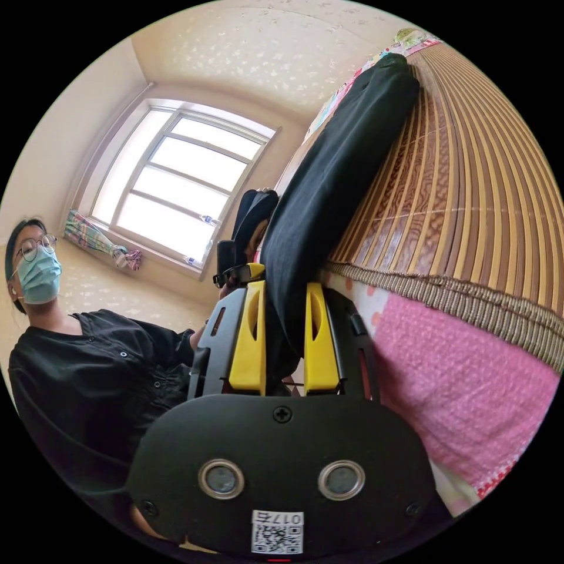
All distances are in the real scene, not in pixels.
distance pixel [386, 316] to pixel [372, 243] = 0.051 m
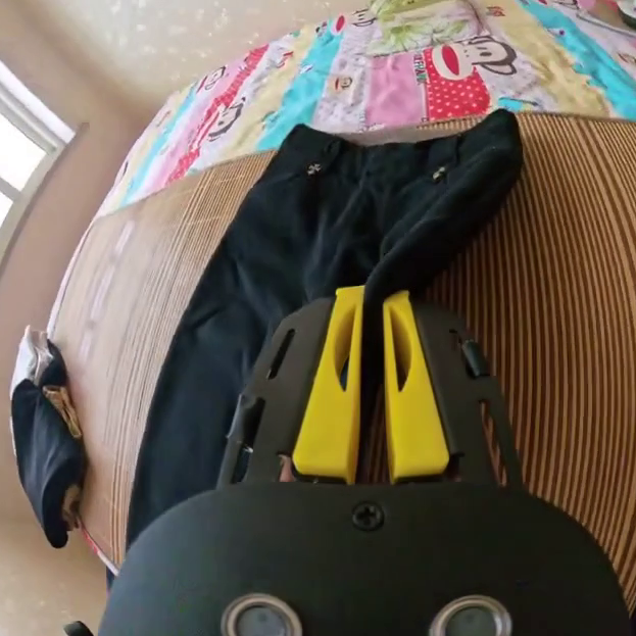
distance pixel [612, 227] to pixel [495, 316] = 0.176 m
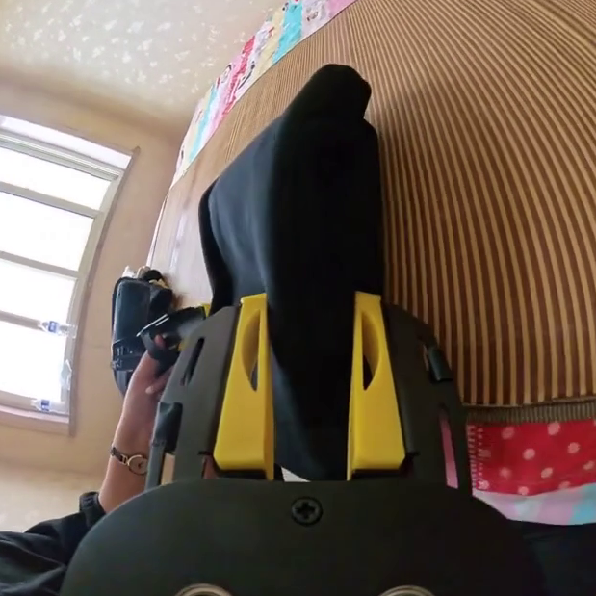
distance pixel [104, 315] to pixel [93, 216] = 0.717 m
